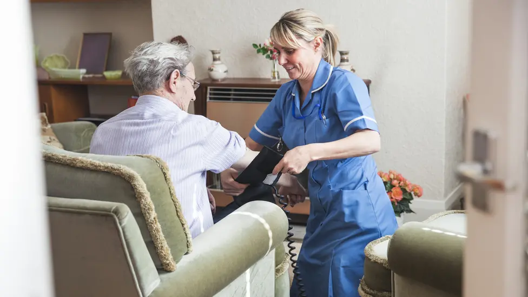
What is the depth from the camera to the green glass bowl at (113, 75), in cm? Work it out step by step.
Edges: (103, 74), (122, 73)
Real size across the line of sight ≈ 14.8 cm
Size in the image = √((122 − 103)² + (74 − 73)²) = 19 px
Focal length ≈ 590 px
Distance = focal length × real size ÷ size in the image = 590 × 14.8 ÷ 19 = 459.6 cm
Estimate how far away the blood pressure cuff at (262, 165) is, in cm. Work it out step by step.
Edges: (276, 150), (246, 184)
Real size across the line of sight ≈ 16.3 cm
Size in the image = √((276 − 246)² + (184 − 150)²) = 45 px
Distance = focal length × real size ÷ size in the image = 590 × 16.3 ÷ 45 = 213.7 cm
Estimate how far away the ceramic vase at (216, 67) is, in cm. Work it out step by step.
Edges: (220, 50), (216, 80)
Real size across the line of sight ≈ 20.6 cm
Size in the image = √((220 − 216)² + (80 − 50)²) = 30 px
Distance = focal length × real size ÷ size in the image = 590 × 20.6 ÷ 30 = 405.1 cm
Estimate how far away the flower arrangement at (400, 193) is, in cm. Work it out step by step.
Edges: (395, 170), (412, 213)
Real size across the line of sight ≈ 24.2 cm
Size in the image = √((412 − 395)² + (213 − 170)²) = 46 px
Distance = focal length × real size ÷ size in the image = 590 × 24.2 ÷ 46 = 310.4 cm
